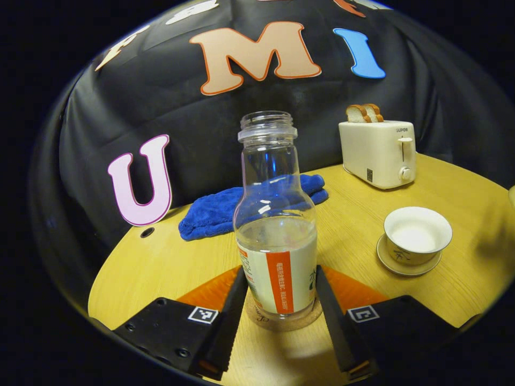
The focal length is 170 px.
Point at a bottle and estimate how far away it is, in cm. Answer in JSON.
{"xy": [273, 220], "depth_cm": 9.6}
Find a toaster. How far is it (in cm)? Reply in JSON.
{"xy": [379, 142], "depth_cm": 28.9}
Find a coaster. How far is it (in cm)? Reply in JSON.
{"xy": [400, 268], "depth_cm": 14.5}
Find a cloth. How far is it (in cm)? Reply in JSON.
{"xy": [207, 221], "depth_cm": 32.3}
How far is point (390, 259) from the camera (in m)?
0.162
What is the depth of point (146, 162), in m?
0.413
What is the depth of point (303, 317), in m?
0.120
